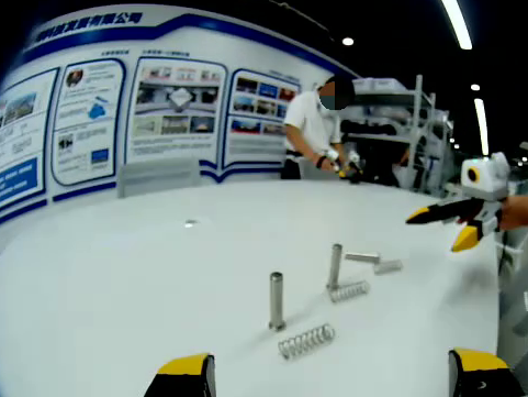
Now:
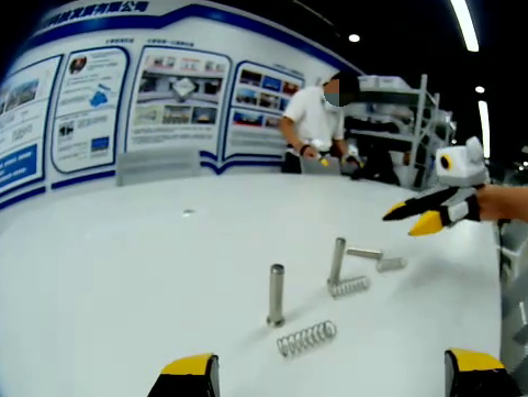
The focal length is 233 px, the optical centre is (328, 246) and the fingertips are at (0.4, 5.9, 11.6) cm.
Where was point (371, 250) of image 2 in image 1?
[369, 254]
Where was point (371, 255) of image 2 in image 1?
[368, 259]
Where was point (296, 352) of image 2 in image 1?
[297, 354]
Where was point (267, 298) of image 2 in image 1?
[268, 305]
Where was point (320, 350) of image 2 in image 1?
[320, 352]
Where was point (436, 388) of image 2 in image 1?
[438, 388]
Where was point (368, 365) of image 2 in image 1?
[366, 365]
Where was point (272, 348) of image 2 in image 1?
[274, 351]
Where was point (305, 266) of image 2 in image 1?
[304, 272]
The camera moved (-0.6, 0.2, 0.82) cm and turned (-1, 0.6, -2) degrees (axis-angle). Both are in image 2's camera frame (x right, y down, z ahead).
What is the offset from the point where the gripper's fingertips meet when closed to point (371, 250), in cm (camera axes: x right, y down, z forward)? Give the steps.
In image 1: (369, 254)
Lens distortion: small
Corrected for the turn = (369, 254) rotated by (1, -0.6, 2) degrees = (366, 251)
Parallax in x = 366 - 371 = -5 px, too small to triangulate
Estimated depth ~ 37.1 cm
Right of the camera ~ 7.0 cm
Down from the camera ~ 0.5 cm
From the fingertips = (right, down, depth) - fingertips = (7.0, 0.5, 37.1) - (0.4, 5.9, 11.6) = (6.6, -5.4, 25.5) cm
Between the fingers? no
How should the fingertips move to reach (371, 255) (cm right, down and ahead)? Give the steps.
In image 1: (368, 259)
Lens distortion: small
Corrected for the turn = (368, 259) rotated by (1, -0.6, 2) degrees = (365, 256)
Parallax in x = 365 - 371 = -6 px, too small to triangulate
Estimated depth ~ 36.9 cm
Right of the camera ~ 7.0 cm
Down from the camera ~ 1.4 cm
From the fingertips = (right, down, depth) - fingertips = (7.0, 1.4, 36.9) - (0.4, 5.9, 11.6) = (6.6, -4.5, 25.3) cm
Between the fingers? no
